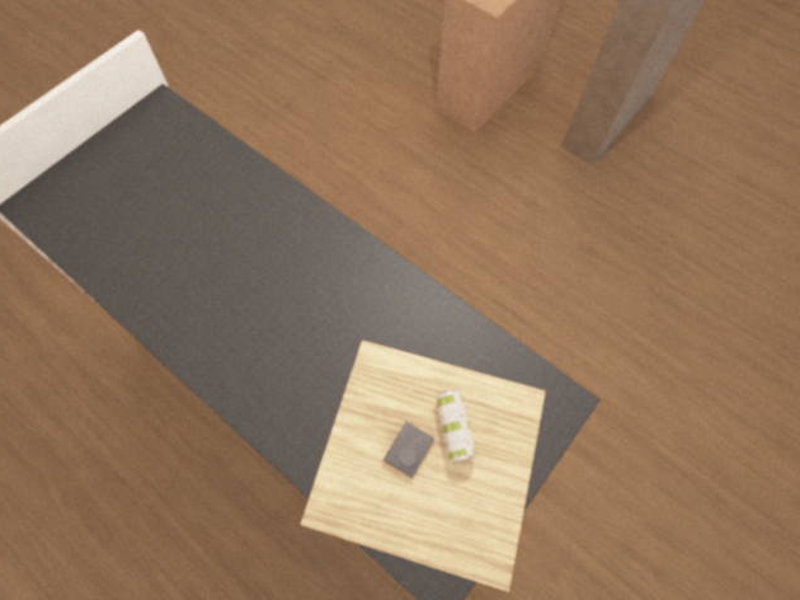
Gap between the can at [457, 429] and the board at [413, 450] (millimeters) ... 18
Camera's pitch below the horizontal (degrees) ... 65
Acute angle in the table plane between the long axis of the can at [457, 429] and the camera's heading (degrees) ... 12
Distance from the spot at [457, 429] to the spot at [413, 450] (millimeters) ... 97
